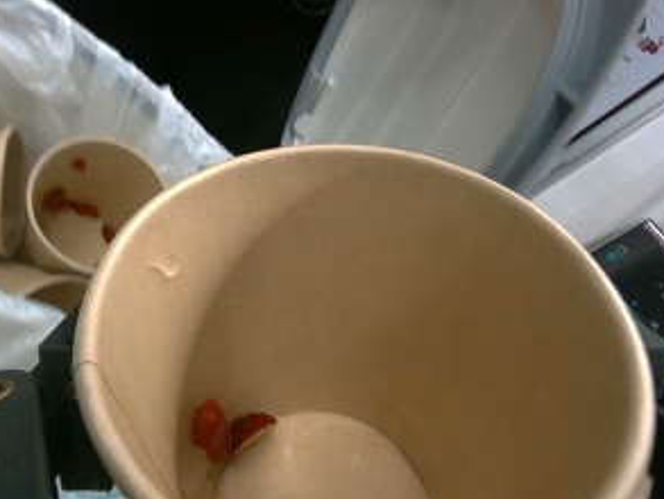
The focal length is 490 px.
camera to the surface at column 66, row 209 distance pls
A rough figure will do.
Answer:
Estimated at 0.30 metres.
How much distance separates the camera from the empty paper cup @ column 352, row 357? A rough figure will do.
Answer:
It's 0.14 metres away.
How far is the surface at column 592, row 447 from where the picture was taken? A rough figure will do.
Answer:
Maybe 0.07 metres.
Depth estimate for the surface at column 622, row 280, please. A rough figure will do.
Answer:
I'd estimate 1.67 metres.
0.05 metres: is the surface at column 245, row 277 farther than that from the camera? True or false?
Answer:
True
Give me the range from the camera to the surface at column 66, row 241. A rough figure will do.
Answer:
Somewhere near 0.30 metres.
Tell me if the surface at column 343, row 121 is beyond 0.5 metres from the camera. True or false?
Answer:
False
Compute the depth of the surface at column 461, row 198 in camera coordinates. A rough figure will do.
Answer:
It's roughly 0.10 metres from the lens.
